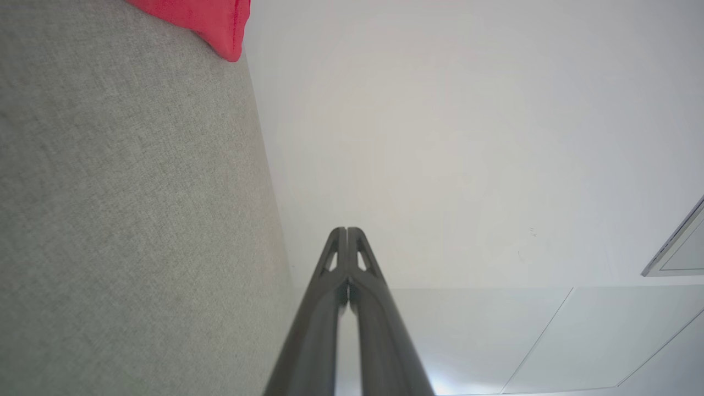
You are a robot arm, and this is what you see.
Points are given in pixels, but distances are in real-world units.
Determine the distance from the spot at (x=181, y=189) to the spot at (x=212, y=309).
115 mm
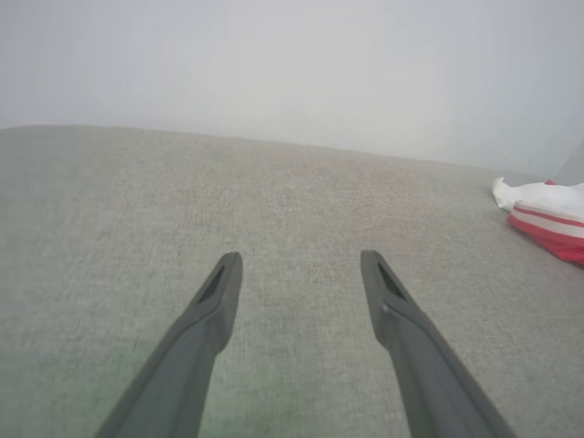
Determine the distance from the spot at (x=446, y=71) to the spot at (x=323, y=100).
210 mm
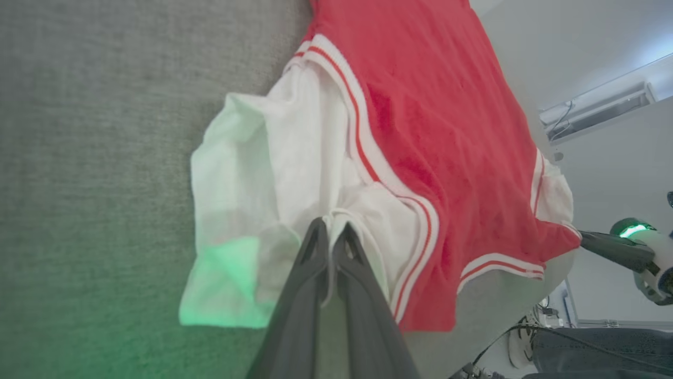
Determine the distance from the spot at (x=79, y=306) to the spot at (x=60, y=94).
69 mm
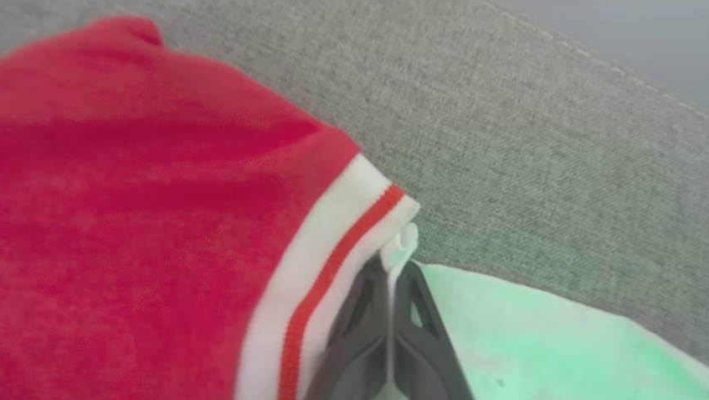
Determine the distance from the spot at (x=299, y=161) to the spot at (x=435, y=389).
68 mm
